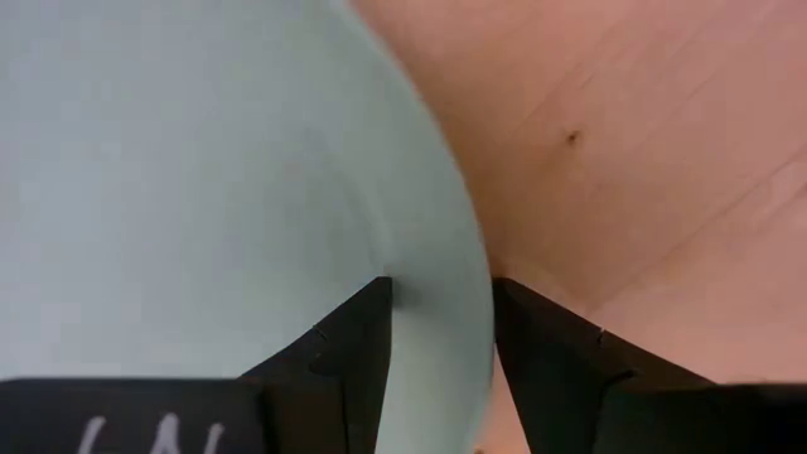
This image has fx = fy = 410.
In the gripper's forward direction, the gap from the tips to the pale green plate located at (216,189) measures 0.9 centimeters.
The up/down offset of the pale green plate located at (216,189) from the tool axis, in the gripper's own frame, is 2.9 centimeters up.
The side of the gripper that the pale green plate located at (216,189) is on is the left.
